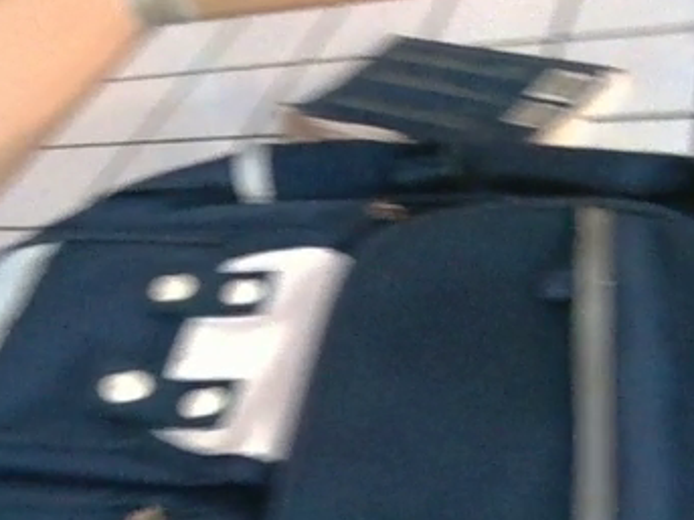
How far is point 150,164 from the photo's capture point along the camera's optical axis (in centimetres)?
59.6

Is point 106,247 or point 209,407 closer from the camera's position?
point 209,407

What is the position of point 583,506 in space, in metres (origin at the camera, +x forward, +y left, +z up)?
(0.230, -0.071, -0.074)

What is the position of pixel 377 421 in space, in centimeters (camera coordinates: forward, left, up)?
(27.7, -1.1, -5.7)

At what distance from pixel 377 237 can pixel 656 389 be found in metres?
0.14

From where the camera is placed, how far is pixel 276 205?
40.4 centimetres

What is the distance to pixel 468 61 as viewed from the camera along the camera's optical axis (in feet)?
1.82

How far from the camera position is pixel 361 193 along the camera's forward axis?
1.327ft

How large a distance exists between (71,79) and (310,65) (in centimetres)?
24.3

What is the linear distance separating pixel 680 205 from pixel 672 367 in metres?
0.09

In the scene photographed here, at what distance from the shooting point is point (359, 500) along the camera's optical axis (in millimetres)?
256

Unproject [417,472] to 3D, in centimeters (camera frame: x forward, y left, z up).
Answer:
(25.8, -2.3, -7.0)

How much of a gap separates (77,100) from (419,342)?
1.734 feet

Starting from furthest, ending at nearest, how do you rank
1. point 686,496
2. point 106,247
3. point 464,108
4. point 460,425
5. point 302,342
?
point 464,108 > point 106,247 > point 302,342 > point 460,425 > point 686,496

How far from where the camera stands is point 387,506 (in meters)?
0.25

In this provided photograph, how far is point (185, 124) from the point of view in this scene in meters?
0.63

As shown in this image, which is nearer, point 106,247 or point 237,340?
point 237,340

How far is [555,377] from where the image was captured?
0.882ft

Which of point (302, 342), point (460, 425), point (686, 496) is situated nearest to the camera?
point (686, 496)

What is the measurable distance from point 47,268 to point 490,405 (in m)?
0.23

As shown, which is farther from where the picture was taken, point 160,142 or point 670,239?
point 160,142

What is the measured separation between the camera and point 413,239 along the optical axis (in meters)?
0.34

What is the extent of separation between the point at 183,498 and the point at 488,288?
139 millimetres
